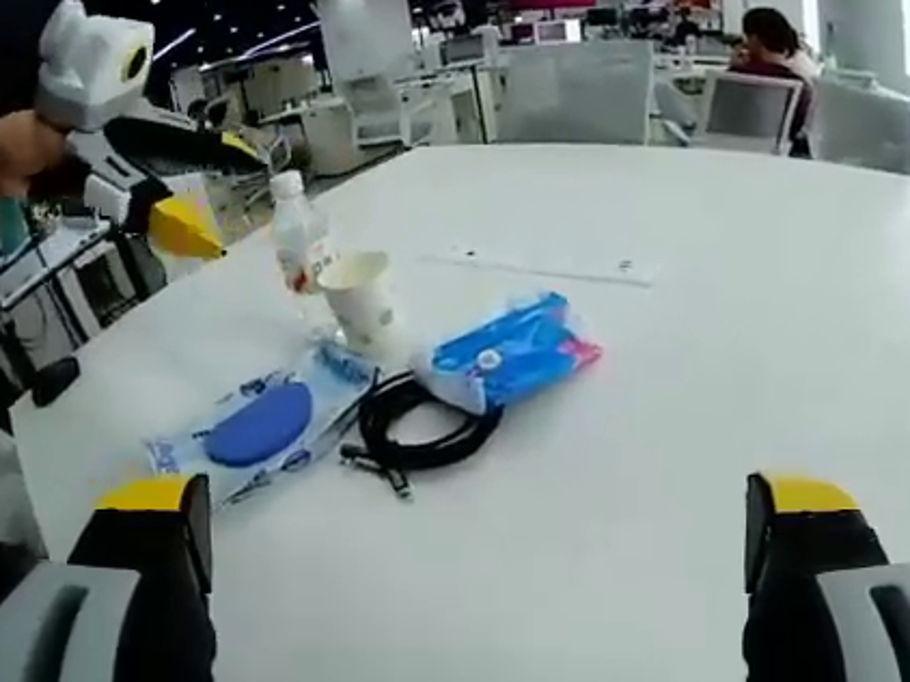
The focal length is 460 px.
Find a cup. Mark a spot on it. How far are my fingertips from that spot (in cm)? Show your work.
Where the fingertips would meet: at (509, 463), depth ≈ 12.8 cm
Cup: at (354, 283), depth ≈ 43.2 cm
Forward = object depth - fingertip depth = 43.2 - 12.8 = 30.4 cm
Right of the fingertips ≈ -12.4 cm
Down from the fingertips ≈ -4.9 cm
Total distance = √(forward² + right² + down²) = √(30.4² + (-12.4)² + (-4.9)²) = 33.2 cm
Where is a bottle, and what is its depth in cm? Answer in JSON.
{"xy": [302, 240], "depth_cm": 41.8}
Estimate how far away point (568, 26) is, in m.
3.59
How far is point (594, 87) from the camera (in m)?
1.12
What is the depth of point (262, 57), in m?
5.29
